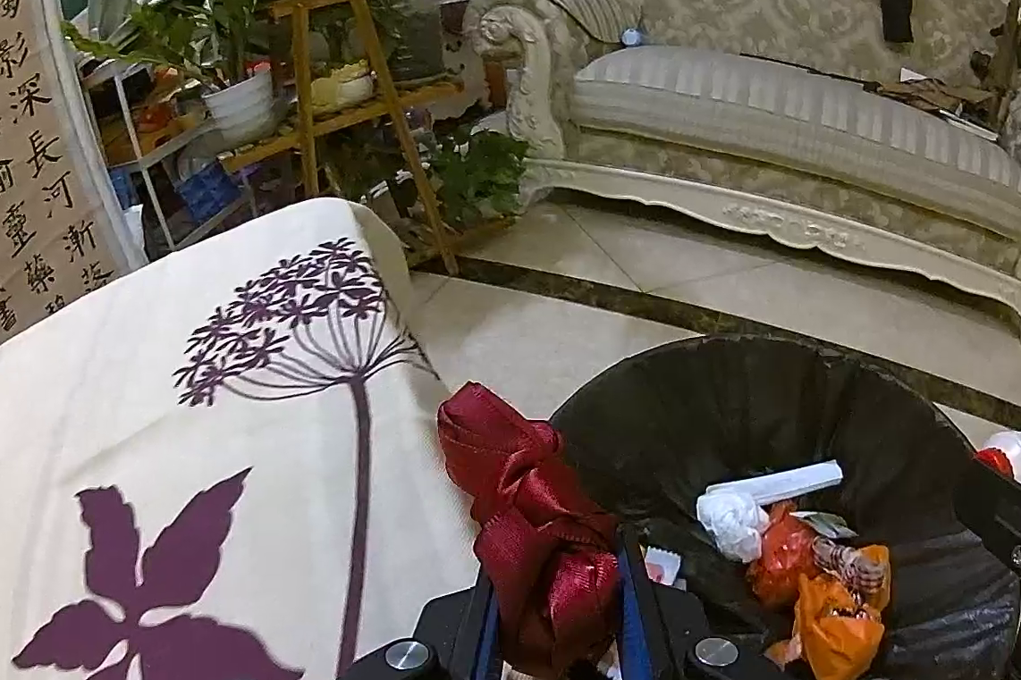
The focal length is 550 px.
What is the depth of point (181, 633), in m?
0.129
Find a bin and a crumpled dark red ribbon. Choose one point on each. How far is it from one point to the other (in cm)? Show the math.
Bin: pixel (741, 396), depth ≈ 34.1 cm
Crumpled dark red ribbon: pixel (535, 530), depth ≈ 10.1 cm
Offset in the image plane ≈ 12.7 cm
Depth offset = 34.1 - 10.1 = 24.0 cm
Straight-line distance = sqrt(offset in the image plane^2 + depth offset^2) = sqrt(12.7^2 + 24.0^2) = 27.2 cm
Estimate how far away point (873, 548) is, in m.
0.269
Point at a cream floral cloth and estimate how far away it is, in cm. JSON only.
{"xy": [106, 440], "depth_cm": 18.4}
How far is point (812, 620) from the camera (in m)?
0.242
